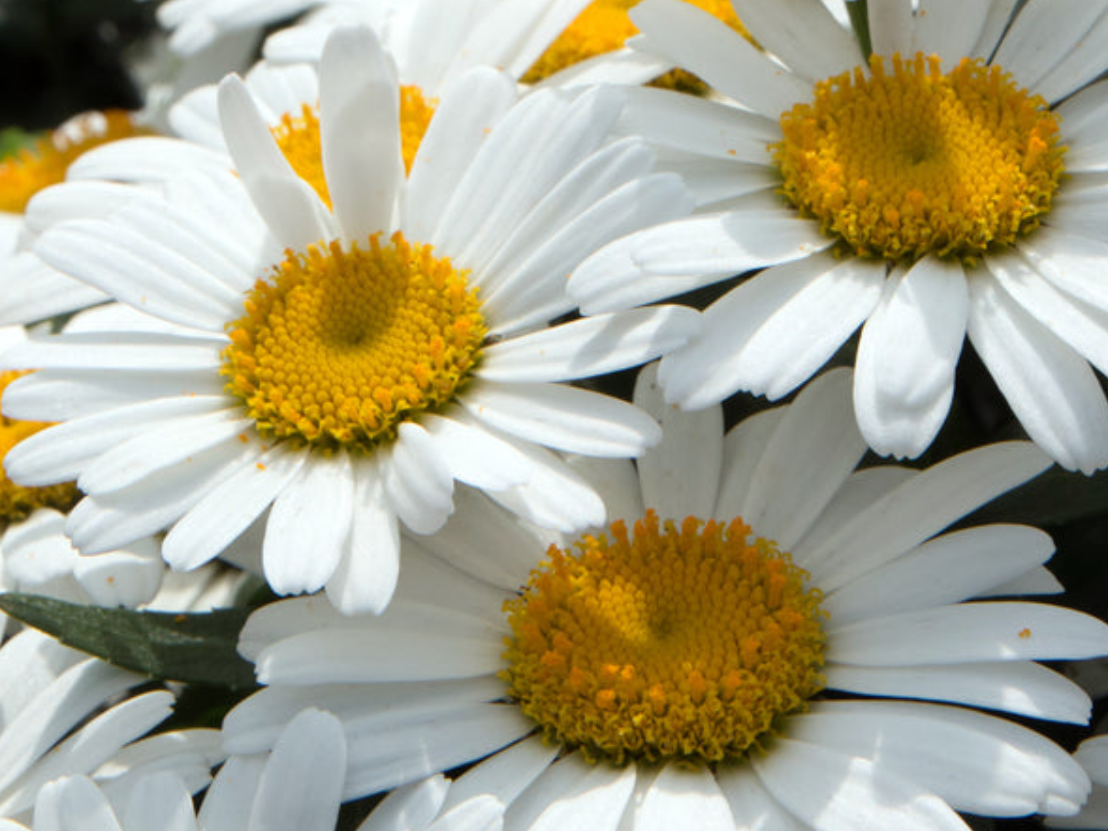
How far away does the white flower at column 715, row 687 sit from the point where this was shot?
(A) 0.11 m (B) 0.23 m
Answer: (B) 0.23 m
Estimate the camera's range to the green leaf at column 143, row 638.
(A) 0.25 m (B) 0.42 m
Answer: (A) 0.25 m
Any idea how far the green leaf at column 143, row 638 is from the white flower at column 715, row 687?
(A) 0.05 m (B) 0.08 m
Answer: (A) 0.05 m
